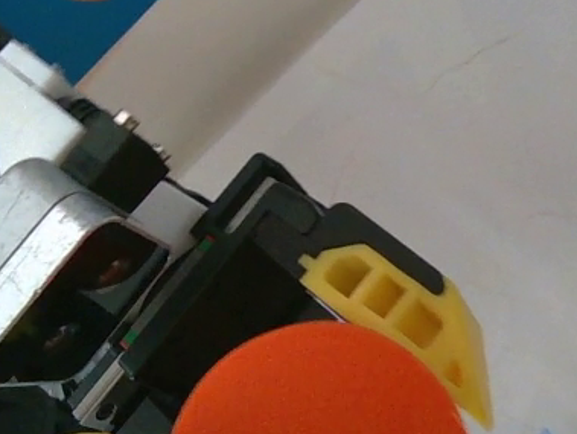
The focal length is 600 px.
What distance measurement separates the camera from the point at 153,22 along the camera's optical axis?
68.1 centimetres

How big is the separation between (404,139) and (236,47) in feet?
0.927

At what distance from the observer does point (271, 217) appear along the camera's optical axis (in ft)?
0.570

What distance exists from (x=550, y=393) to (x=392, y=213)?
0.205 metres

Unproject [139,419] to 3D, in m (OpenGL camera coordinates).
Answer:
(-0.040, -0.055, -0.164)

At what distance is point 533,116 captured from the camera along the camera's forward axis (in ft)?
1.576

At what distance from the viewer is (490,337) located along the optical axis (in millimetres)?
410

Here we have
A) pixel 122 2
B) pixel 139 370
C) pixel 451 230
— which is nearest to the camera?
pixel 139 370

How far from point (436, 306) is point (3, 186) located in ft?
0.334

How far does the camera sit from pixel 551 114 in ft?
1.544

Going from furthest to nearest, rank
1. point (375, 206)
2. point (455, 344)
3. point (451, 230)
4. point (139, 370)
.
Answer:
point (375, 206) > point (451, 230) > point (139, 370) > point (455, 344)

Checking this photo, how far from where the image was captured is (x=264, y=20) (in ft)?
2.407

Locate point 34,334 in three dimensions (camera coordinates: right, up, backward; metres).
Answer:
(-0.050, -0.024, -0.124)

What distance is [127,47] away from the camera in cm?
68.4

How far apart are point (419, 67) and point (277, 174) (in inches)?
17.23

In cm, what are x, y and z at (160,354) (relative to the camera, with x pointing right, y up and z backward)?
(-3.6, -3.9, -17.2)

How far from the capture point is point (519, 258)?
427mm

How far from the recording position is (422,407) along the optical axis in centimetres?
8.8

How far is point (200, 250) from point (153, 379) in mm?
39

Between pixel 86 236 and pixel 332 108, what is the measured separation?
529 mm

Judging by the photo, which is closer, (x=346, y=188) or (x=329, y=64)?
(x=346, y=188)

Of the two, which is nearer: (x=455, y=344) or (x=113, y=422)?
(x=455, y=344)
